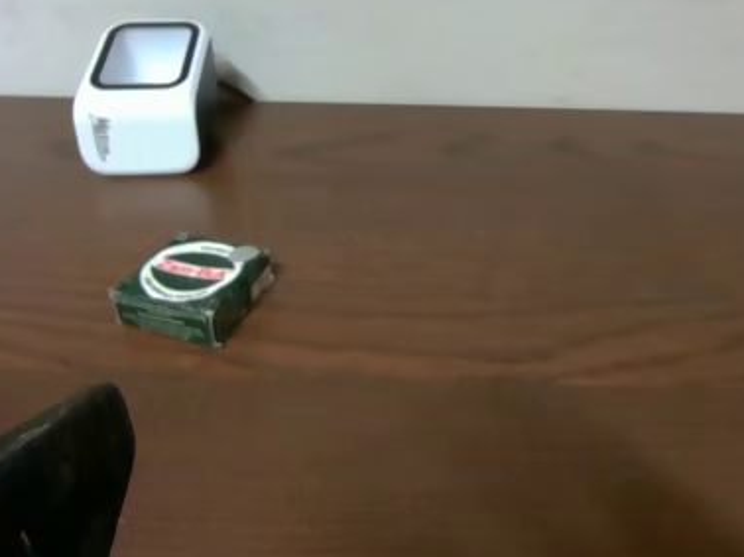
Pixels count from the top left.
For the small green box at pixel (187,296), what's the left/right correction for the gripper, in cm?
Left by 13.5 cm.
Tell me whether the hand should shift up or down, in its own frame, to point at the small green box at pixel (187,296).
Down.
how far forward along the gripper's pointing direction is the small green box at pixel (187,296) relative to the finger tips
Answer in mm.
Approximately 206 mm.
